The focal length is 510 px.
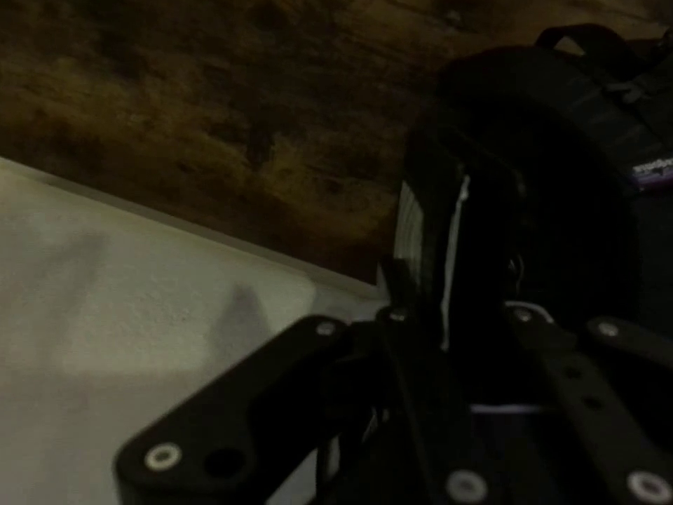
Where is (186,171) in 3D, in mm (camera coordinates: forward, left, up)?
(531, 155, 84)

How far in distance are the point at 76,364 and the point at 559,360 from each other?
365 millimetres

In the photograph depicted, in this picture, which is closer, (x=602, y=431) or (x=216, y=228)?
(x=602, y=431)

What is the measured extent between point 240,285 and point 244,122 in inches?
6.33

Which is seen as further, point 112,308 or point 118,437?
point 112,308

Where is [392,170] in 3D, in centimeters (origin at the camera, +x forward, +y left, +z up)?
(48.7, -5.3, 7.8)

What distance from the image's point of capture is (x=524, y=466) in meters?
0.082

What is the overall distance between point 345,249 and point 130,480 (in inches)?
17.96

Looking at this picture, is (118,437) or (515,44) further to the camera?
(515,44)

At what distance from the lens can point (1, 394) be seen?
0.338 metres

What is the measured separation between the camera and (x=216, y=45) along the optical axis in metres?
0.477

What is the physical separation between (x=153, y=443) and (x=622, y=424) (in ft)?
0.248

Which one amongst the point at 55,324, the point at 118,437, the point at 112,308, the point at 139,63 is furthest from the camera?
the point at 139,63

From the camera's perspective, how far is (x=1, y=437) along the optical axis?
1.018ft

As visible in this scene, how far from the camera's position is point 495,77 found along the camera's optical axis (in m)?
0.358

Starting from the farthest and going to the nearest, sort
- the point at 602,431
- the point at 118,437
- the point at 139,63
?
the point at 139,63 → the point at 118,437 → the point at 602,431

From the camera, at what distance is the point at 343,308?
0.533m

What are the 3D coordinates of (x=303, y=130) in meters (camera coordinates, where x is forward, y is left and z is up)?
(0.491, 0.031, 0.116)

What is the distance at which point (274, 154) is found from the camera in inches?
19.92

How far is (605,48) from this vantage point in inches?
12.89

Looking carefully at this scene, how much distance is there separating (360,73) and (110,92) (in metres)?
0.254

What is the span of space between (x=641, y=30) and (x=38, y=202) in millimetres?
594

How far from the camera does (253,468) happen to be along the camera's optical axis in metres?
0.081
